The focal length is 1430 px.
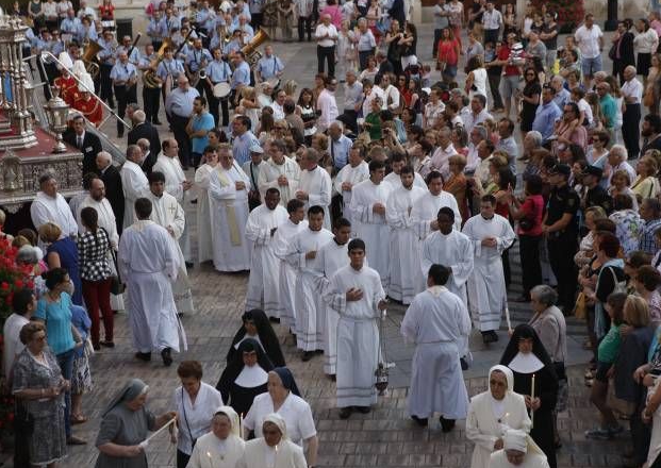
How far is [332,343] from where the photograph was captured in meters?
13.5

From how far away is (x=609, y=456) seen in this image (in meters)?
11.5

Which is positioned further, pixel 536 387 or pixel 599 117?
pixel 599 117

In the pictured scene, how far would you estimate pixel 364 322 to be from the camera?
41.4 feet

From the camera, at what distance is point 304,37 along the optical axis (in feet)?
123

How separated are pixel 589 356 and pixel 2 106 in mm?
9986

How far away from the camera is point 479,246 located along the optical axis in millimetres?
14464

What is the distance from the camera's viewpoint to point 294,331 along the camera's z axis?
48.2 feet

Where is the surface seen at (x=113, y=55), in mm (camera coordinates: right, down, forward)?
(-4253, -3492, 28034)

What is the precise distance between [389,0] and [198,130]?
13.5 metres

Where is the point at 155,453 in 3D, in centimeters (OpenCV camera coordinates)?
(-144, 182, 1187)

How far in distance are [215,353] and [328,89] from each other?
27.2 feet

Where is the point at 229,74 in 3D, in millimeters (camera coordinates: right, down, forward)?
(-1821, -2866, 25779)

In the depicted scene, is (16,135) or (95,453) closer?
(95,453)

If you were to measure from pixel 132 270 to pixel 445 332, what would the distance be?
364cm

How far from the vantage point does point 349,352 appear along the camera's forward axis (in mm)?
12635

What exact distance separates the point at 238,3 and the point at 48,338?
77.8 ft

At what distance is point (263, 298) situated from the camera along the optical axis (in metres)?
15.2

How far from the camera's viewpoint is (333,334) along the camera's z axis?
13448 mm

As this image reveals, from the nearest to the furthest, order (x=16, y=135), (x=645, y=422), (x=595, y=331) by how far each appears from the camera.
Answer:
(x=645, y=422) → (x=595, y=331) → (x=16, y=135)

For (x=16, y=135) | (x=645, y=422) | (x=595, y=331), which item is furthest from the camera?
(x=16, y=135)

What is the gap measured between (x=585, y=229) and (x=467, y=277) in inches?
78.0
